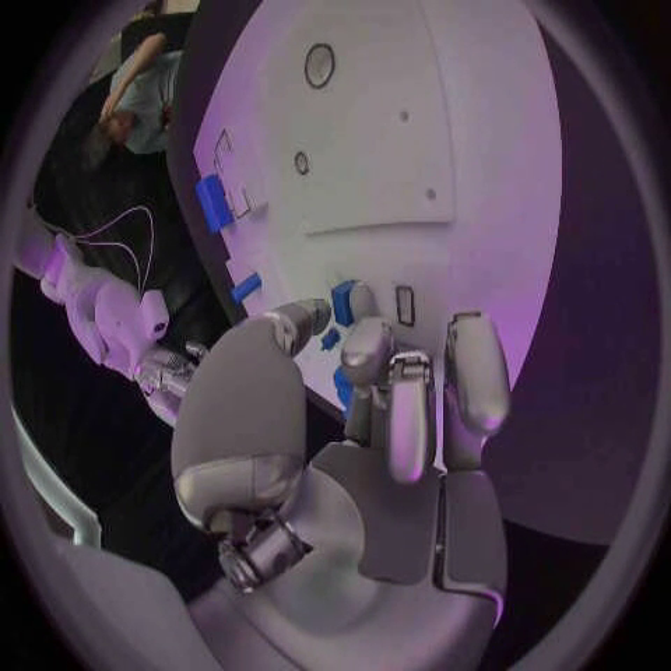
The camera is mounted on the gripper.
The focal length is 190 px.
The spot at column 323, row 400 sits 36 centimeters from the camera.
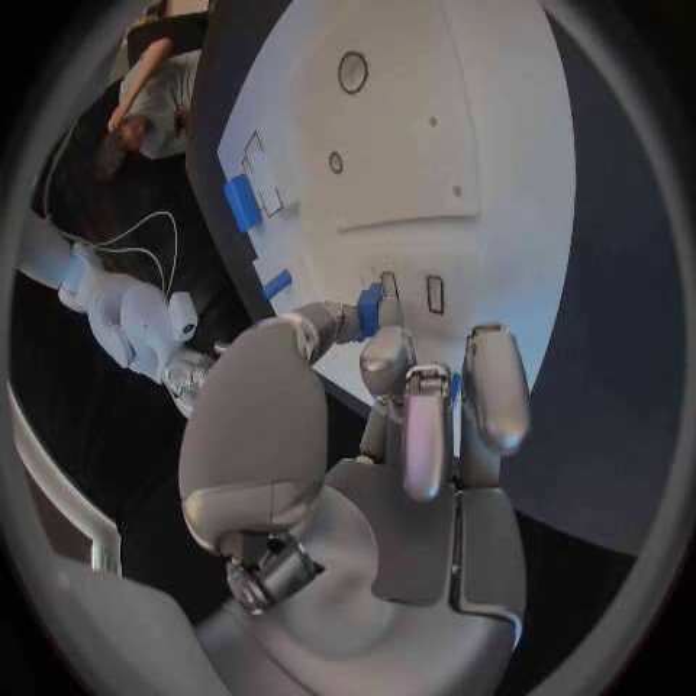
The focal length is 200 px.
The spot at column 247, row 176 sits 19 centimeters from the camera.
